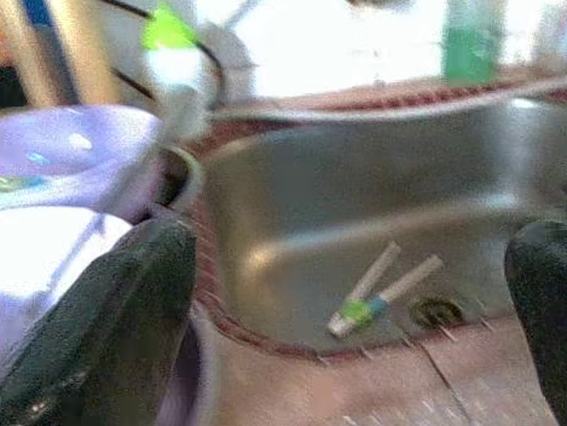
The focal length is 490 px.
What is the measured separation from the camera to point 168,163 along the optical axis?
344 millimetres

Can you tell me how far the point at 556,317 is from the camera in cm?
7.9

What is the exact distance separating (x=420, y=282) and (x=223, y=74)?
30.3 cm

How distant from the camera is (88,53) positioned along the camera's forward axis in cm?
37.1

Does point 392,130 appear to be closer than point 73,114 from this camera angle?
No

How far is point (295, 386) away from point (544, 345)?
0.131 m

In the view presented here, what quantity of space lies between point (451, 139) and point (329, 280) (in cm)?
20.3

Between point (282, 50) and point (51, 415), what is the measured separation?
0.525 metres

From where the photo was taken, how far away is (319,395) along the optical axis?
19.3cm

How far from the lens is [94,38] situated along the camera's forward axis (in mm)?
394

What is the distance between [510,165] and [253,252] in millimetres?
308

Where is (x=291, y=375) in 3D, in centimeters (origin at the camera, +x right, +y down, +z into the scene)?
(0.4, 6.8, 20.3)

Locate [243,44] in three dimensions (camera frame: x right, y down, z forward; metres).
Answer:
(-0.042, -0.181, 0.529)

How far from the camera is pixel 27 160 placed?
329 millimetres

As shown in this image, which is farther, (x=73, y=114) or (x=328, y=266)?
(x=328, y=266)

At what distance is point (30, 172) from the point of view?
32.3 cm

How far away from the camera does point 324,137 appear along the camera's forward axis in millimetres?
495

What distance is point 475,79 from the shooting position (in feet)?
1.786

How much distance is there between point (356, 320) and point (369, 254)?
0.325ft

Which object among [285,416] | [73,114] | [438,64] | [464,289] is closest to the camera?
[285,416]

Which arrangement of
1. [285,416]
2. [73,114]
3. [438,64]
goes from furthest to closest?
[438,64], [73,114], [285,416]

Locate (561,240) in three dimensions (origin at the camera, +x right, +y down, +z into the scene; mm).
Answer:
(50, 5, 83)
